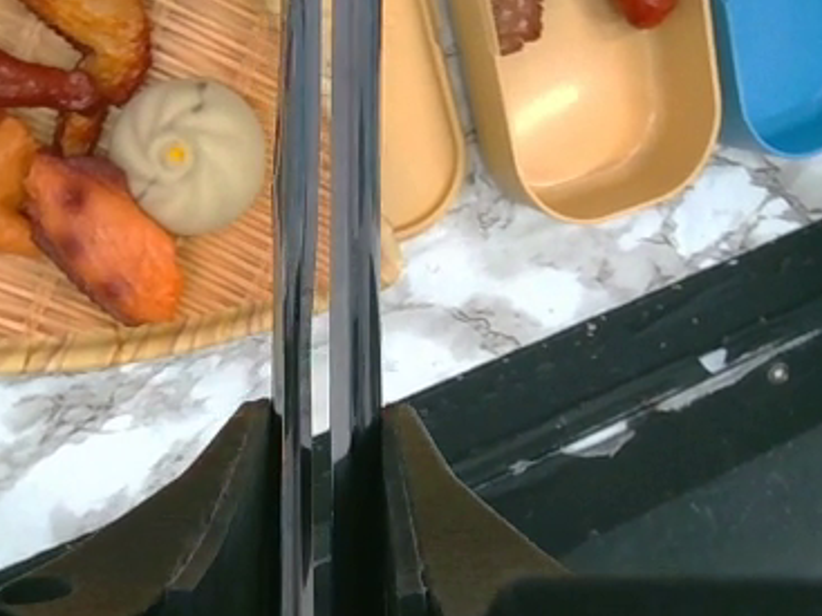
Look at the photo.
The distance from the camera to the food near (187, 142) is 31.7 cm.
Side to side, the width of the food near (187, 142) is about 5.7 cm.
